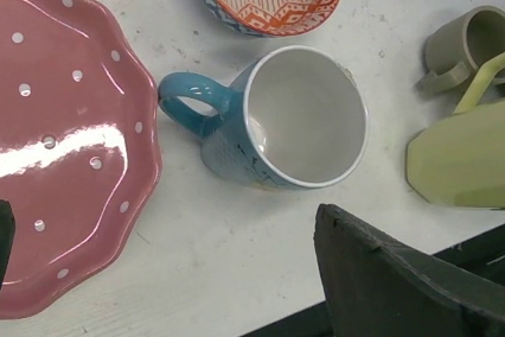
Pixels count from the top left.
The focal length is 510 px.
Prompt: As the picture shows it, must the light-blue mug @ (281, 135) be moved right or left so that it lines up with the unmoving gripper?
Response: Left.

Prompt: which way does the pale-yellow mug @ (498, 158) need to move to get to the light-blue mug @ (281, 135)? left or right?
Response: Left.

